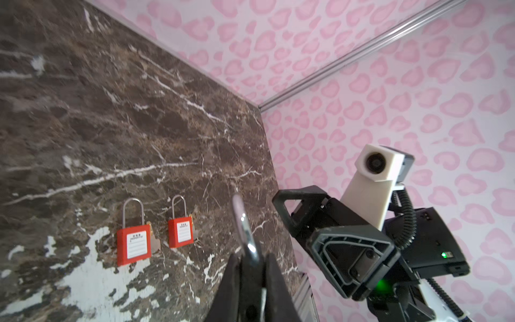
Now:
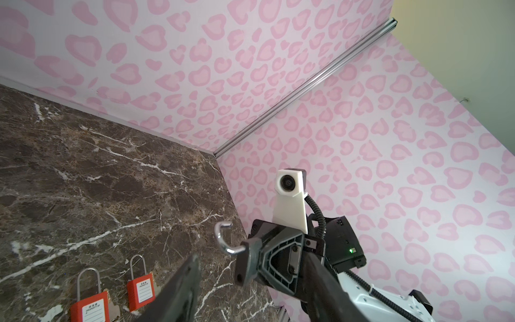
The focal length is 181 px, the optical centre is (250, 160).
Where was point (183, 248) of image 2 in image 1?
[221, 198]
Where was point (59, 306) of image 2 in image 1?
[106, 228]
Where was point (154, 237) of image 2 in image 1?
[195, 181]
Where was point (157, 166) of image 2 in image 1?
[203, 108]
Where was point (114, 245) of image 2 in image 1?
[158, 180]
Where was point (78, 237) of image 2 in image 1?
[125, 165]
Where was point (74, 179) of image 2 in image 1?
[122, 103]
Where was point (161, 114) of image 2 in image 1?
[211, 48]
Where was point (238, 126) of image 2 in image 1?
[292, 78]
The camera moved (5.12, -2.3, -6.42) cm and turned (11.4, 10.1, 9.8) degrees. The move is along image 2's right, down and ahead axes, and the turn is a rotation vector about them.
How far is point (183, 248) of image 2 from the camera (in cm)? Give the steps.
In image 1: (221, 198)
Lens distortion: small, but non-square pixels can throw off triangulation
Depth by eye ≈ 48.2 cm
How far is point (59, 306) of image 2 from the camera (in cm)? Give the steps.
In image 1: (106, 228)
Lens distortion: small, but non-square pixels can throw off triangulation
Depth by eye ≈ 25.5 cm
